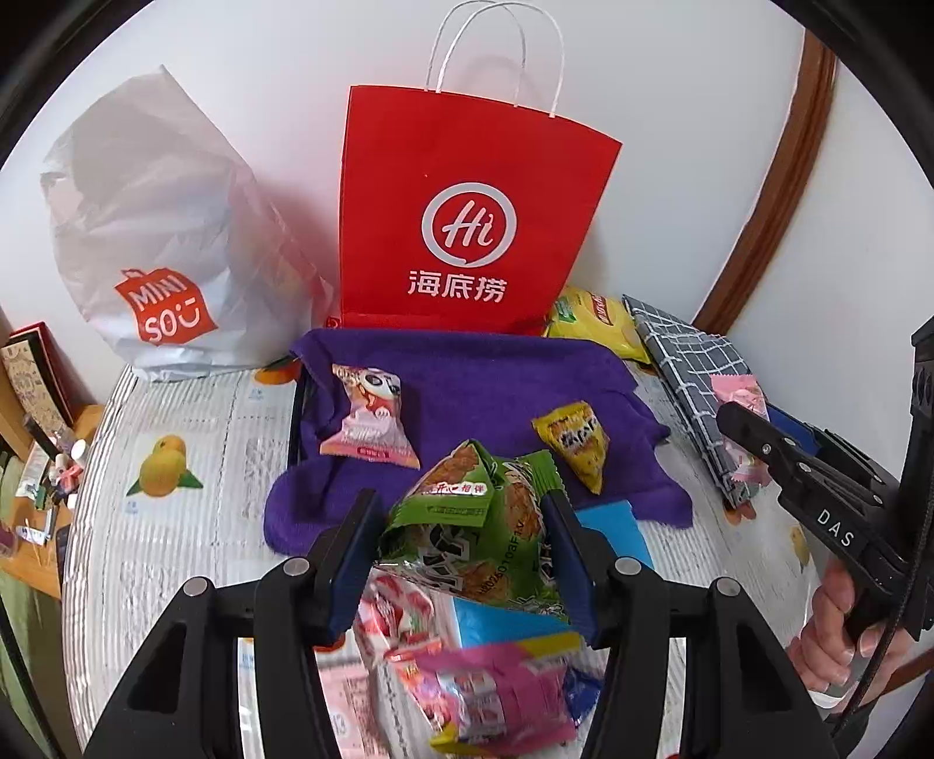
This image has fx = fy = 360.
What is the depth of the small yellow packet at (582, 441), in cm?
32.5
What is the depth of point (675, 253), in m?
0.488
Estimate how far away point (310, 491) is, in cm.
24.7
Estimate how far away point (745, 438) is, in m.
0.140
